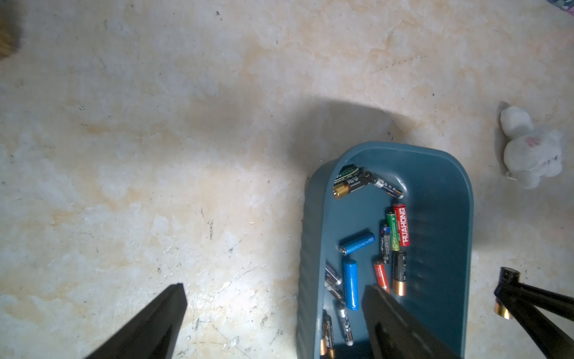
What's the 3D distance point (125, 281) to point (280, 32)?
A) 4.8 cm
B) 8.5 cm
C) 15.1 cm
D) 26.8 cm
D
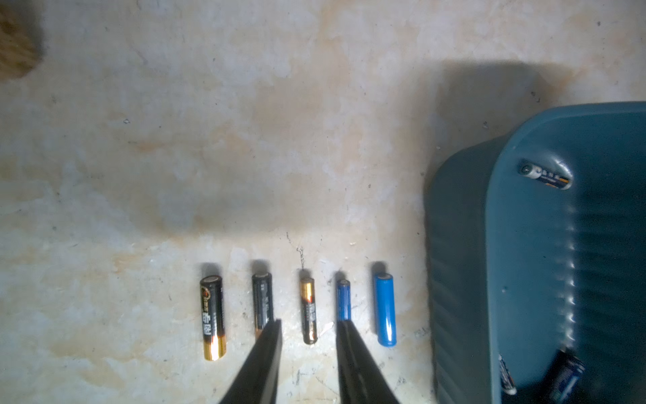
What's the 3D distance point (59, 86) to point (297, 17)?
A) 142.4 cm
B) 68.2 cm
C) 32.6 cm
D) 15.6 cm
D
